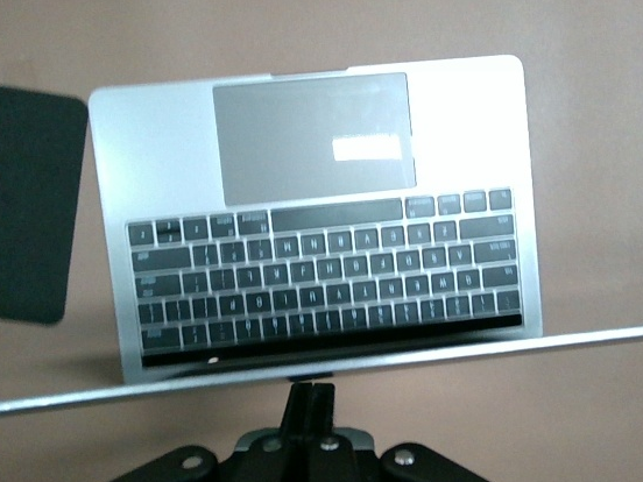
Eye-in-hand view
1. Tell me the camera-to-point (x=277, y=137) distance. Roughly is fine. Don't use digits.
Twelve inches.
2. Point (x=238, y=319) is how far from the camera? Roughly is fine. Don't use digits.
Thirteen inches.
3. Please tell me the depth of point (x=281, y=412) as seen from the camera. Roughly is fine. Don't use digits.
Thirteen inches.
